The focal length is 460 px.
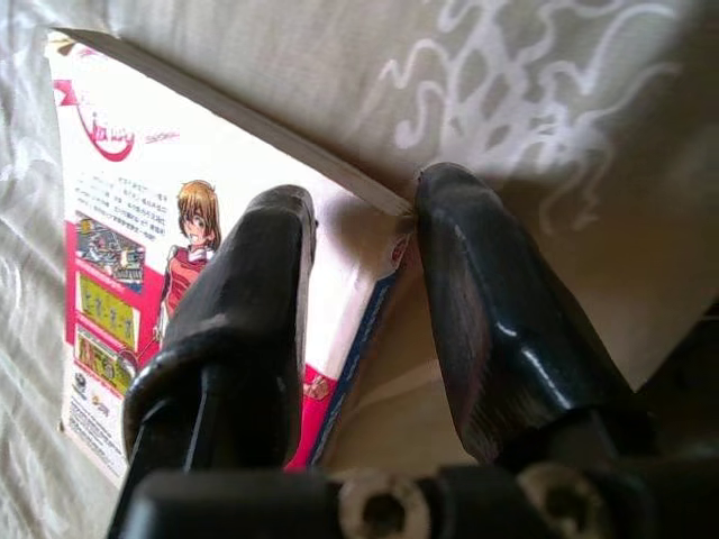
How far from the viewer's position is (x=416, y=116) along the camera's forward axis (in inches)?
4.20

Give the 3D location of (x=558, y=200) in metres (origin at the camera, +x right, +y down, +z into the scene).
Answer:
(0.044, -0.014, 0.096)

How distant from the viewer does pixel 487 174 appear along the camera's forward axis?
102 mm

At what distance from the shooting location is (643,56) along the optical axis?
8.2 cm

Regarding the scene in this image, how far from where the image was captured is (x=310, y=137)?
0.12 metres

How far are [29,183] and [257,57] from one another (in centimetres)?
13.3

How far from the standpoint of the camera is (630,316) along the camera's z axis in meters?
0.10

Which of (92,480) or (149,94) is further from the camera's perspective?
(92,480)

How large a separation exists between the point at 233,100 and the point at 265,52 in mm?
16

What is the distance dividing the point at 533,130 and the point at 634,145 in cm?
1.9

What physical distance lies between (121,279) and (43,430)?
0.431 feet

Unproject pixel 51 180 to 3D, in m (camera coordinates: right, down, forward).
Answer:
(-0.125, -0.036, 0.184)

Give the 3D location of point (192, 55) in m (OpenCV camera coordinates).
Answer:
(-0.049, -0.064, 0.135)

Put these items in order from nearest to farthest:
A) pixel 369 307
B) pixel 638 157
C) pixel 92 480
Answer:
pixel 638 157 → pixel 369 307 → pixel 92 480

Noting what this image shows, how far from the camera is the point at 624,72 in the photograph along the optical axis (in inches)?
3.32

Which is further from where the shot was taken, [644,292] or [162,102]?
[162,102]

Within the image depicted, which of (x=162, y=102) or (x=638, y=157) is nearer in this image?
(x=638, y=157)

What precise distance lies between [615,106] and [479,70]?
29 millimetres

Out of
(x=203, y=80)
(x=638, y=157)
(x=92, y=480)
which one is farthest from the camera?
(x=92, y=480)

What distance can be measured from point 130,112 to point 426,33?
0.316 feet

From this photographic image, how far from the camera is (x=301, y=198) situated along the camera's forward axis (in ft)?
0.32

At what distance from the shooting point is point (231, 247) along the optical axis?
6.8 centimetres

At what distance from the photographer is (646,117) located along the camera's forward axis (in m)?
0.09
